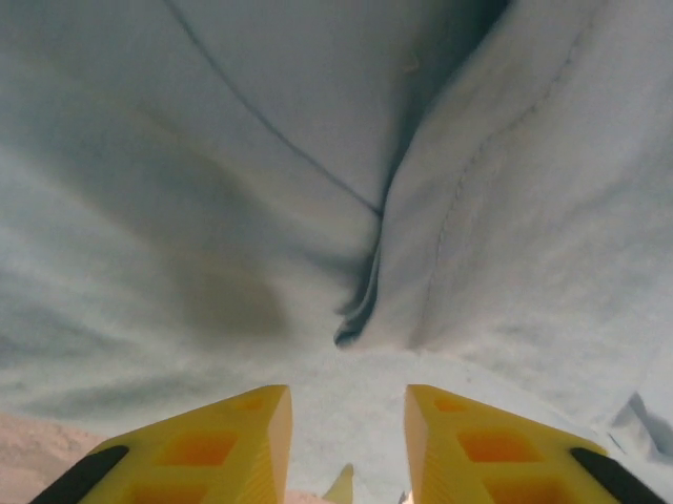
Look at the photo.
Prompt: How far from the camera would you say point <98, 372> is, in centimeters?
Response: 9.7

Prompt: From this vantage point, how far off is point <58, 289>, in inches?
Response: 3.2

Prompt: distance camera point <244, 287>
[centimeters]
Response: 9.0

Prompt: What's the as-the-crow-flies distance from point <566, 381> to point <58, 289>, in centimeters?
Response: 14.5

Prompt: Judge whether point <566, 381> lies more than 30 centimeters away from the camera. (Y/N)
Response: N.

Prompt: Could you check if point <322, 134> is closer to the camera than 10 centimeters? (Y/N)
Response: Y.

